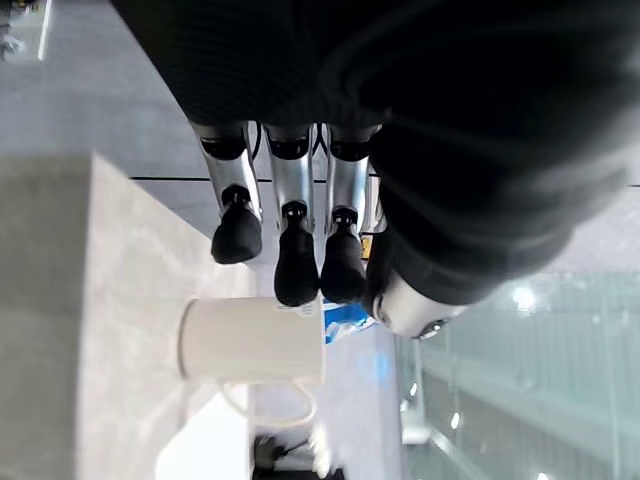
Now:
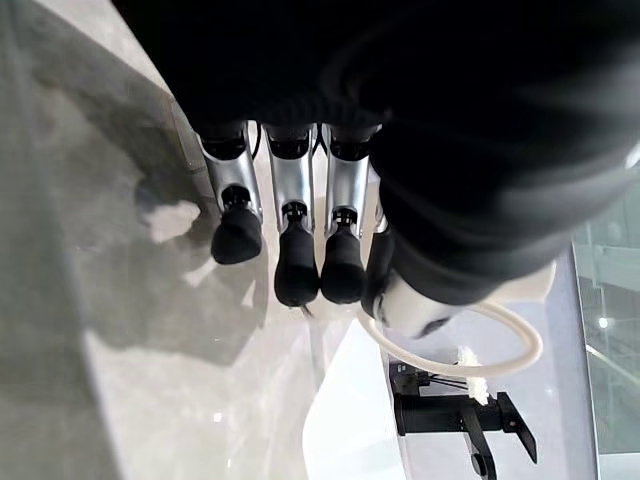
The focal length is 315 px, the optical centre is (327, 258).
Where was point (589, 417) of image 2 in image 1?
out of view
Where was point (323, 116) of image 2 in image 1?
on the gripper
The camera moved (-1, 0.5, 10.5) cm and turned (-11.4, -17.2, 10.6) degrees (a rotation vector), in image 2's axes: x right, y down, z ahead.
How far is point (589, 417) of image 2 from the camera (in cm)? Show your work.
In image 1: out of view, so can't triangulate
Estimated depth: about 53.3 cm
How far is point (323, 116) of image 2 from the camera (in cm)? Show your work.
In image 1: it moves with the camera, so can't triangulate
Estimated depth: about 7.6 cm
